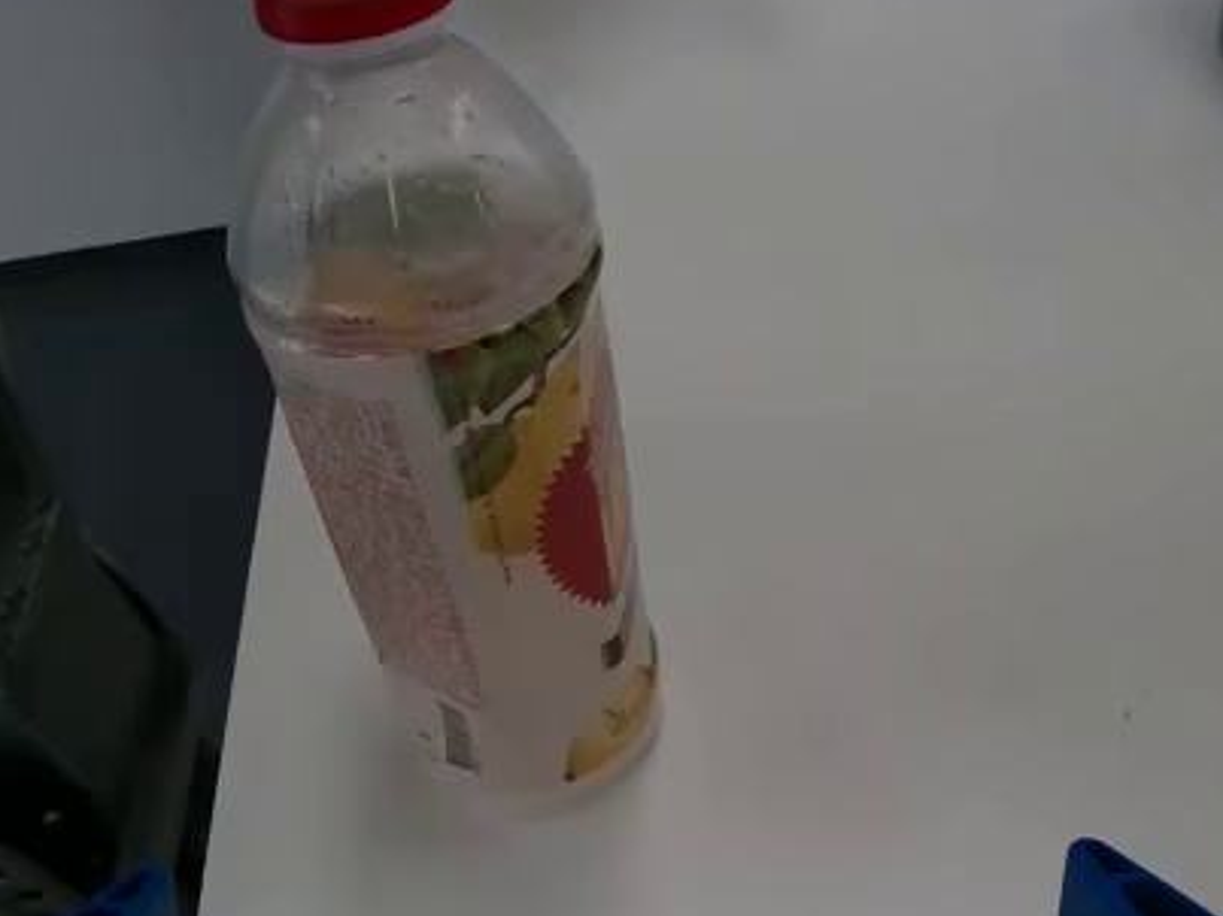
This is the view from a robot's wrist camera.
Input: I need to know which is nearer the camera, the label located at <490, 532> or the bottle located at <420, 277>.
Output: bottle
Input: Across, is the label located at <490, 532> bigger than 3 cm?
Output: yes
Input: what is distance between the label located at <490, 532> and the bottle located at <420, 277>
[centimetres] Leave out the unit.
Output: 5.6
